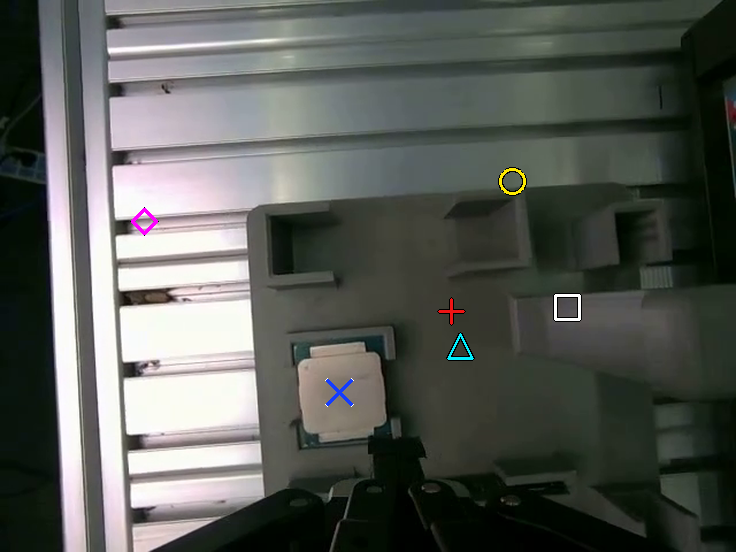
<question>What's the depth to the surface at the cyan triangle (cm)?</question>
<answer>25.0 centimeters</answer>
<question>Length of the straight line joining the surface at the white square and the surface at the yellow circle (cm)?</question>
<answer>10.0 centimeters</answer>
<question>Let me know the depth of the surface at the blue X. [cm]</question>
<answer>23.2 centimeters</answer>
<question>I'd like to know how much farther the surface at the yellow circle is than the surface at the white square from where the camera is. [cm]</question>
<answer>7.3 centimeters</answer>
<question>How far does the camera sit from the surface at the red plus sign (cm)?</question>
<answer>25.0 centimeters</answer>
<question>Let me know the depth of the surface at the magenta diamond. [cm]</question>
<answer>25.7 centimeters</answer>
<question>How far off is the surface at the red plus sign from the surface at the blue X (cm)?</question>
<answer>7.5 centimeters</answer>
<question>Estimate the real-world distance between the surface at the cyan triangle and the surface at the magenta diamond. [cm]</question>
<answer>19.1 centimeters</answer>
